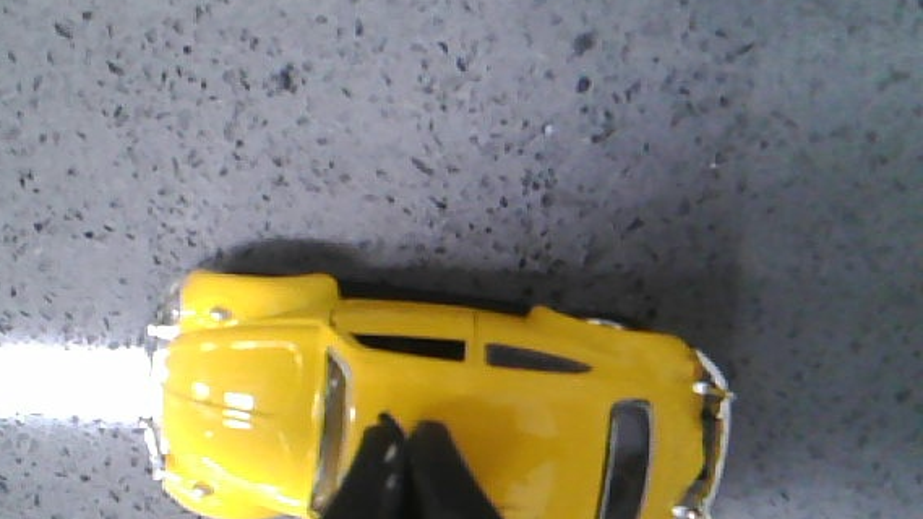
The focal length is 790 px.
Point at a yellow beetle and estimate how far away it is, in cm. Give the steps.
Position in the image: (589, 424)
Opposite edges: (157, 380), (722, 462)
Apparent size = √((722 - 157)² + (462 - 380)²) = 571 px
Actual size ≈ 10.3 cm
Distance from the camera = focal length × actual size / apparent size = 790 × 10.3 / 571 = 14.3 cm
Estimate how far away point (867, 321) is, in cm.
16.3
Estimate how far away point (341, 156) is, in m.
0.165
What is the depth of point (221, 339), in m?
0.138
